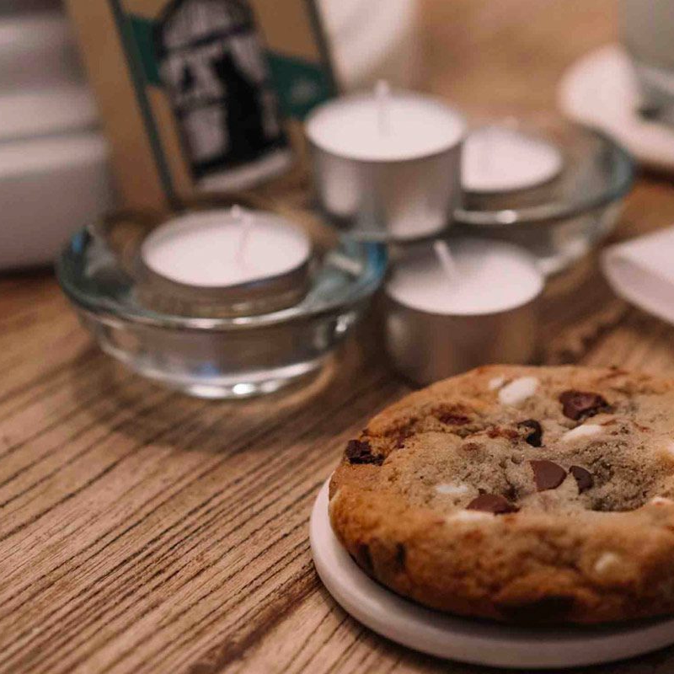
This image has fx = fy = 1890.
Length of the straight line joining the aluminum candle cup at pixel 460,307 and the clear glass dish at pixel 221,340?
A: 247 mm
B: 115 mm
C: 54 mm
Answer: C
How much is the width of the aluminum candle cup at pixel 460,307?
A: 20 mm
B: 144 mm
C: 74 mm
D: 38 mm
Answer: D
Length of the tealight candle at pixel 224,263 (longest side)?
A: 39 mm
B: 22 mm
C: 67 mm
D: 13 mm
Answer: A
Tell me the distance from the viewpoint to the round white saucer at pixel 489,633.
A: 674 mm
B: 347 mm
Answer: B
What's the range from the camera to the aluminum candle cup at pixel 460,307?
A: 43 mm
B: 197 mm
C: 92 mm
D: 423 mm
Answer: D
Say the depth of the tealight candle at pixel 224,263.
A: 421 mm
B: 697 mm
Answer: A
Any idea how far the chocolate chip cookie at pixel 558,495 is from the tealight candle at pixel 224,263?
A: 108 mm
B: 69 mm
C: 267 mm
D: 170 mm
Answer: A
